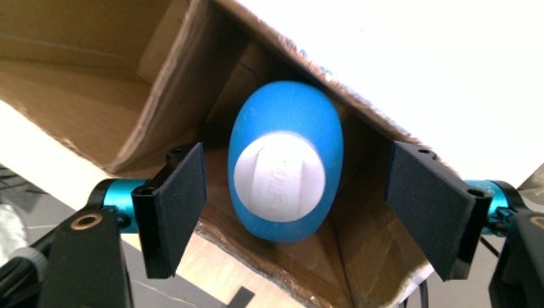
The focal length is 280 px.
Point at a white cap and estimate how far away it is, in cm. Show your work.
Pixel: (279, 168)
Opposite edges: (240, 197), (318, 158)
Span in pixels = sqrt((318 - 240)^2 + (197 - 158)^2) = 87 px
True span ≈ 3.2 cm
Depth = focal length * true span / span in pixels = 280 * 3.2 / 87 = 10.3 cm
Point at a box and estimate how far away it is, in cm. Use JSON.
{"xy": [132, 76], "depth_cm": 27.3}
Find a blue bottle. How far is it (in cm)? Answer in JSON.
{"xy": [286, 148], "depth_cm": 9.4}
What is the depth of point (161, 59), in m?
0.284
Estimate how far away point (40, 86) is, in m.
0.156
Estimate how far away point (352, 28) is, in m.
0.262
